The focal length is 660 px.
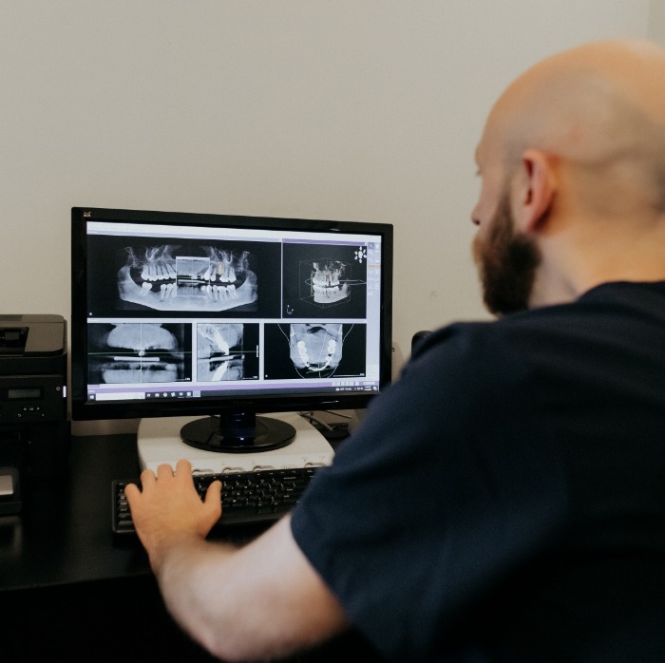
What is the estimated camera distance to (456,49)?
1.63 m

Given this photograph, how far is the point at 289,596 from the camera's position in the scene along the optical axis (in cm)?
60

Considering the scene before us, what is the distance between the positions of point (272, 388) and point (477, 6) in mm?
1079

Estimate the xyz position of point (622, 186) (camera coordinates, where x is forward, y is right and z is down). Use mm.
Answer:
(678, 297, -148)

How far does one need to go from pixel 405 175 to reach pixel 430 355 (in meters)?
1.13

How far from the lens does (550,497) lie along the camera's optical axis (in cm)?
52

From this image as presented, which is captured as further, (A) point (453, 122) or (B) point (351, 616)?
(A) point (453, 122)

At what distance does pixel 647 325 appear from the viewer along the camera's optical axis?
0.59m

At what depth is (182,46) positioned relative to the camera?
1411 mm

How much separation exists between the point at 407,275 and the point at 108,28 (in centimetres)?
86

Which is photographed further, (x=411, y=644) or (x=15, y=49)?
(x=15, y=49)

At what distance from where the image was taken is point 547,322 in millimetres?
577

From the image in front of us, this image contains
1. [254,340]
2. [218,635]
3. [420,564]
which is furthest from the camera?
[254,340]

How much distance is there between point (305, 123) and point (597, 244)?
97 centimetres

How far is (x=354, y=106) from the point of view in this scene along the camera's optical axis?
156 cm

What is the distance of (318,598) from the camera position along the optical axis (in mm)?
589

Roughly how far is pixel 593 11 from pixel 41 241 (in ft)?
4.97

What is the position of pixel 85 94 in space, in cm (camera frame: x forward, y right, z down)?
(137, -51, -49)

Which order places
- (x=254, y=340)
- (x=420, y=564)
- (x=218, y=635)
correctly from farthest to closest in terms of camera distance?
(x=254, y=340) > (x=218, y=635) > (x=420, y=564)

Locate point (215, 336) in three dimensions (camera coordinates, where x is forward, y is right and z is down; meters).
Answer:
(1.27, -0.22, 0.01)

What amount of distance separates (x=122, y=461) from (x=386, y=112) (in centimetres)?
99

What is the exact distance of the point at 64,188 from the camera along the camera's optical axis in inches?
54.1

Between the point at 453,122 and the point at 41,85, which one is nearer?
the point at 41,85
